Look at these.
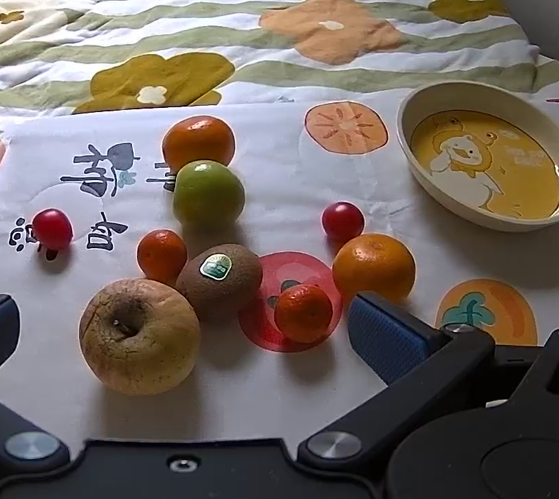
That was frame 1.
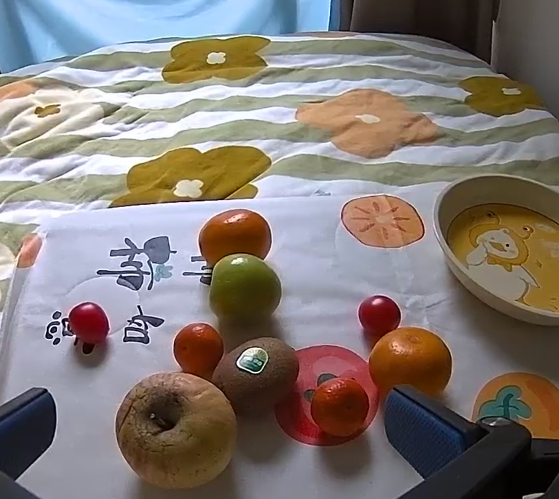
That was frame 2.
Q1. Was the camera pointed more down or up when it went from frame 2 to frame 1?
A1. down

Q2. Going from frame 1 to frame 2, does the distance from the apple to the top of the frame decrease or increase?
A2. increase

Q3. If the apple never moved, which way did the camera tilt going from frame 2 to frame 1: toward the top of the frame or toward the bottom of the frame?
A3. toward the bottom of the frame

